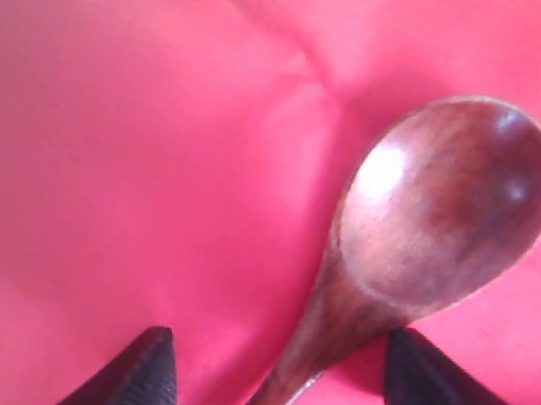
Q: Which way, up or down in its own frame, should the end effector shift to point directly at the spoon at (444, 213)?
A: up
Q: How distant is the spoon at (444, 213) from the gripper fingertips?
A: 2.0 in
